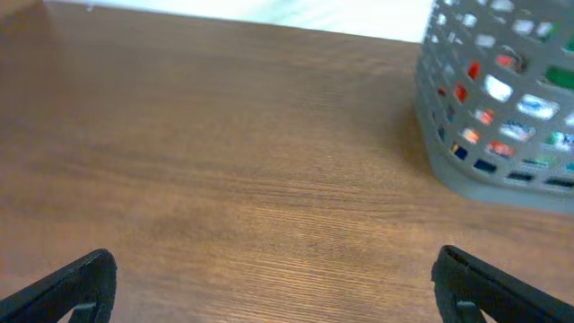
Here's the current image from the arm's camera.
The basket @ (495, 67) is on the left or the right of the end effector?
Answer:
Right, as far as I can tell.
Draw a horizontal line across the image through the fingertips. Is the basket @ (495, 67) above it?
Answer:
Yes.
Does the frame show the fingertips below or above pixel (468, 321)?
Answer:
The fingertips appear above pixel (468, 321) in the frame.
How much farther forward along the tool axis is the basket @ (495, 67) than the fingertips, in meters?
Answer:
Looks like 0.149 m.
